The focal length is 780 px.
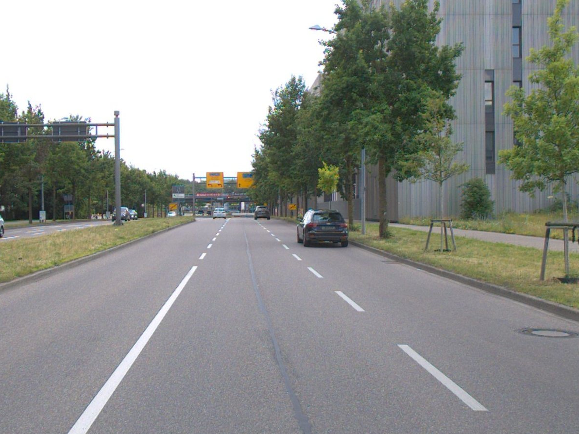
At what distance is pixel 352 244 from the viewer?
104 ft

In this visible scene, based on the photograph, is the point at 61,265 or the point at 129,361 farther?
the point at 61,265

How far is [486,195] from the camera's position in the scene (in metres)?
60.3

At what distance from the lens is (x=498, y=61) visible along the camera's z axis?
65108 mm

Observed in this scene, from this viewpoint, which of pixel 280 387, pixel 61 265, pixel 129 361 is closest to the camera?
pixel 280 387

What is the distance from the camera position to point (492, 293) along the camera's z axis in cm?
1461

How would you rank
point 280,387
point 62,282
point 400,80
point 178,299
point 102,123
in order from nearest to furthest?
point 280,387 < point 178,299 < point 62,282 < point 400,80 < point 102,123

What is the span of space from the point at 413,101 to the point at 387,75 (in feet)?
5.81

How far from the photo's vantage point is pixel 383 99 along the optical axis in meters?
33.4

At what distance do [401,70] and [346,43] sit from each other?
3.16m

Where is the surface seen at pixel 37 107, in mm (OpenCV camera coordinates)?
(-24192, -10090, 74225)

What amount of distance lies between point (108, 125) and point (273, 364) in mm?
43852

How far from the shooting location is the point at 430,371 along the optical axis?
754cm

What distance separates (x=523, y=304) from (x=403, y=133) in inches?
803

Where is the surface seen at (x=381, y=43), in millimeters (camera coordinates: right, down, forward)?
(4083, -7337, 34979)

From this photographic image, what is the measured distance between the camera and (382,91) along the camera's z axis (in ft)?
111

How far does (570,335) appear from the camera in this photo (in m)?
9.75

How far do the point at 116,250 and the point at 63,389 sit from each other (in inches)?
795

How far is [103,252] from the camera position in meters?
23.6

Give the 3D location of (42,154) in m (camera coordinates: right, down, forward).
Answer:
(-23.33, -5.63, 73.21)

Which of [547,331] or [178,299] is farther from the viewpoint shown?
[178,299]

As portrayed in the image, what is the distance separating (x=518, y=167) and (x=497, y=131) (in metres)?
51.6
